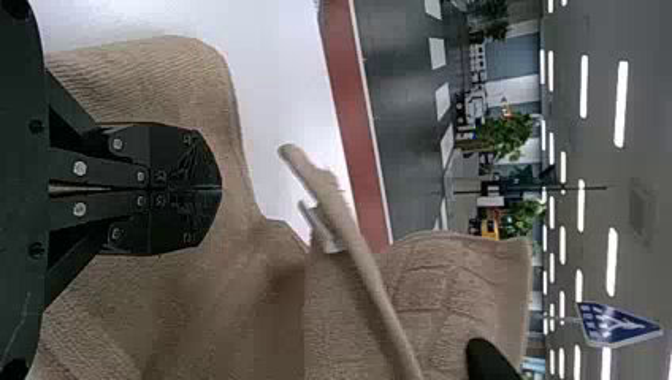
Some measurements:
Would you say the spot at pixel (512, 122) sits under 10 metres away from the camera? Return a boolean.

True

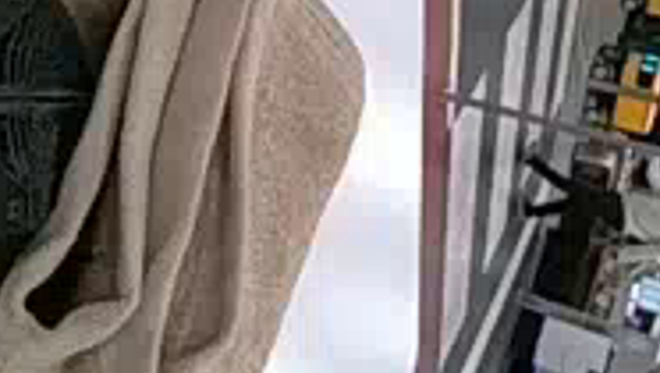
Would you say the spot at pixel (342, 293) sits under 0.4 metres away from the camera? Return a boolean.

False

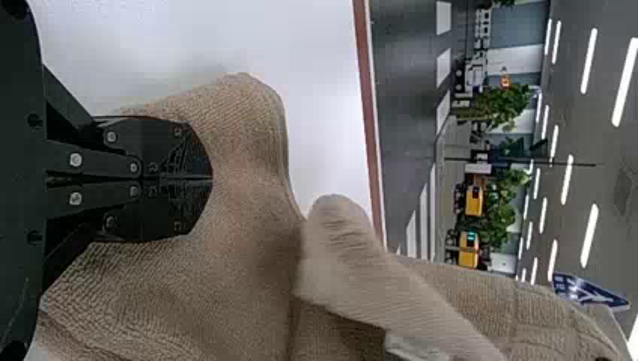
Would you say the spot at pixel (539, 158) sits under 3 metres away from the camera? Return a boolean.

False

